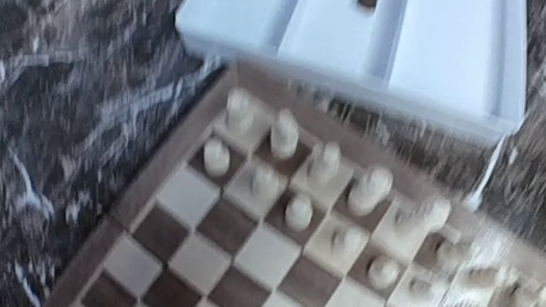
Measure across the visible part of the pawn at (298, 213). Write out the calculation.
True size ~ 2.2 cm
Opposite edges: (298, 194), (298, 230)
Size in the image = 230 - 194 = 36 px
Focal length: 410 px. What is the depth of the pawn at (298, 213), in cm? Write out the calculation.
Distance = focal length * true size / size in the image = 410 * 2.2 / 36 = 25.1 cm
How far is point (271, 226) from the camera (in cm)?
24.5
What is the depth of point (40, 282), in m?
0.238
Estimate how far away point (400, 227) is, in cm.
24.8
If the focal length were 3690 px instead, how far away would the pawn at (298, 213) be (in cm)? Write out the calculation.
Distance = focal length * true size / size in the image = 3690 * 2.2 / 36 = 225.5 cm
